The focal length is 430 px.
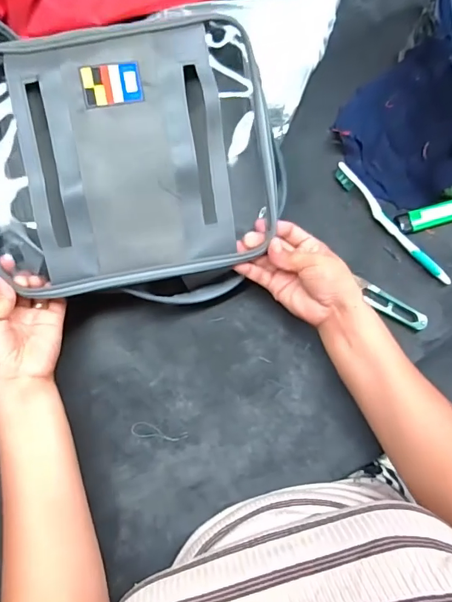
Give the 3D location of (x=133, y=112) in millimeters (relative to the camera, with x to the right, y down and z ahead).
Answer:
(-83, -165, 385)

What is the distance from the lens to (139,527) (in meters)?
0.415

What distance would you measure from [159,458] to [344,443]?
0.189 m

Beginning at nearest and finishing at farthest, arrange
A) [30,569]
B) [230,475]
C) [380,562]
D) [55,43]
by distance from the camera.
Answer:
[380,562], [30,569], [55,43], [230,475]

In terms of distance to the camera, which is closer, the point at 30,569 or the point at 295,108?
the point at 30,569

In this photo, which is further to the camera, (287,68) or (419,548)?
(287,68)

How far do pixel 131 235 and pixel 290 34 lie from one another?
36.5 centimetres

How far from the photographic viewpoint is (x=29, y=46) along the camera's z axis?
0.369m

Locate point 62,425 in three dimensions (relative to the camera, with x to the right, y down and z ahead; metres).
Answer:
(-0.142, 0.108, 0.359)

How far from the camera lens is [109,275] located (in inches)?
15.64

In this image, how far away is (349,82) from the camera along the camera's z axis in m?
0.572

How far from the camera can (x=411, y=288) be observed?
0.496m

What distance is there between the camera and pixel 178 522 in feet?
1.369

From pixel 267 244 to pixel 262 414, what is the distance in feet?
0.571

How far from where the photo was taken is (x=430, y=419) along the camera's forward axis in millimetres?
369

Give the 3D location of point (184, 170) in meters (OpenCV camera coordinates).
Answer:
(-0.039, -0.116, 0.394)

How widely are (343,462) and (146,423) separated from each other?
0.205 m

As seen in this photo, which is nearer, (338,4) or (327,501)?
(327,501)

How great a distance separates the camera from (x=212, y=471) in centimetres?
43.1

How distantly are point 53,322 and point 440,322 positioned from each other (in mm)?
402

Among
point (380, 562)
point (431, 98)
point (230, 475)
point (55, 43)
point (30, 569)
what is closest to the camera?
point (380, 562)

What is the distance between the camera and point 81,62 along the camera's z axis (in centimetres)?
37.2

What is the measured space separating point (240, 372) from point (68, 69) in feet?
1.069
